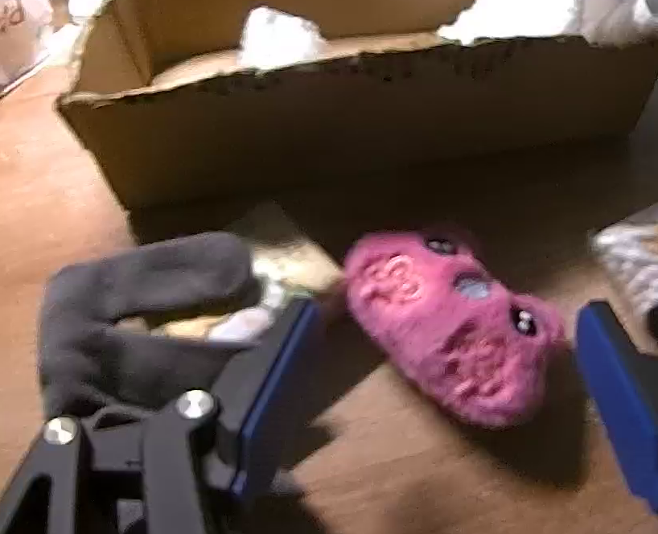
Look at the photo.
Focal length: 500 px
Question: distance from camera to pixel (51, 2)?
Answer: Approximately 348 millimeters

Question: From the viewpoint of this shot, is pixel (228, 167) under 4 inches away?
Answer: No

